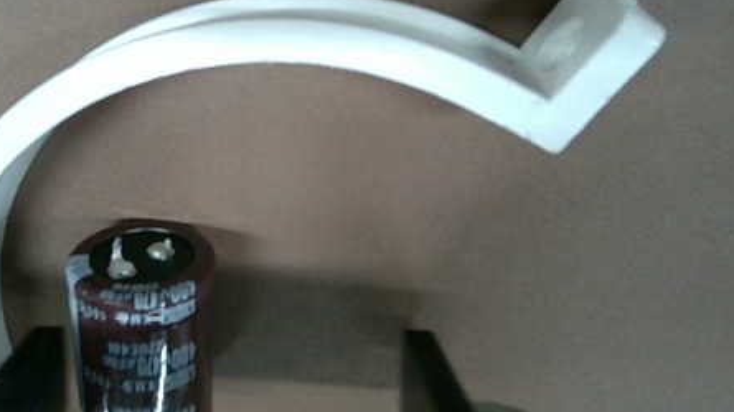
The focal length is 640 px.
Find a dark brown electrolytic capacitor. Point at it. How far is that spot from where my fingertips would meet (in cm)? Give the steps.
Where the fingertips would meet: pixel (232, 370), depth ≈ 16.4 cm
Dark brown electrolytic capacitor: pixel (144, 345), depth ≈ 12.3 cm
Ahead = object depth − fingertip depth = 12.3 − 16.4 = -4.1 cm
Right of the fingertips ≈ -1.4 cm
Down from the fingertips ≈ -2.0 cm
Total distance = √(ahead² + right² + down²) = √((-4.1)² + (-1.4)² + (-2.0)²) = 4.8 cm
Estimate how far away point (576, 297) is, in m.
0.14
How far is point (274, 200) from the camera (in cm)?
14.1
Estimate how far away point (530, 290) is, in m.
0.14
